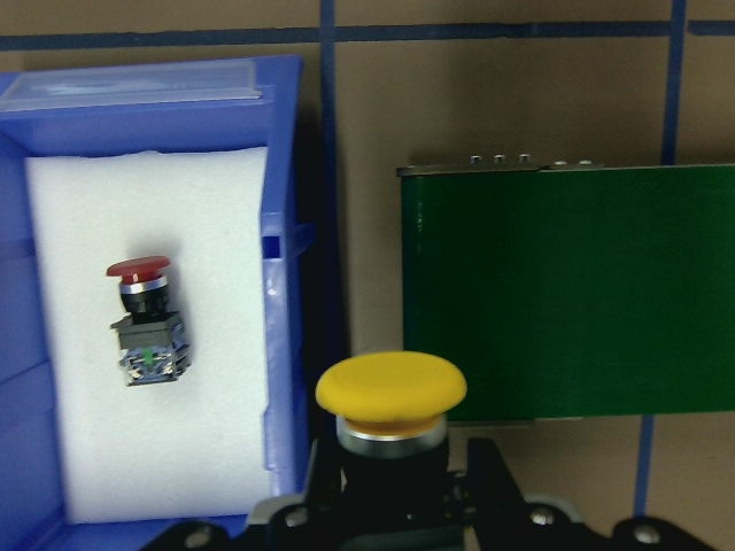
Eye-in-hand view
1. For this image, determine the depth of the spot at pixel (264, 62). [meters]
It's about 0.321 meters away.
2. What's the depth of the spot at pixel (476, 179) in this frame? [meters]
The depth is 0.311 meters.
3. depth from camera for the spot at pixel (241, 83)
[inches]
Somewhere near 12.3 inches.
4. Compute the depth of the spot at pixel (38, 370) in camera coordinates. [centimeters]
Estimated at 35.5 centimeters.
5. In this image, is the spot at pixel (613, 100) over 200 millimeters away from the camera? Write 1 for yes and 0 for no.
1
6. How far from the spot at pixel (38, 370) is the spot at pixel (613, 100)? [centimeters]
43.4 centimeters or so.
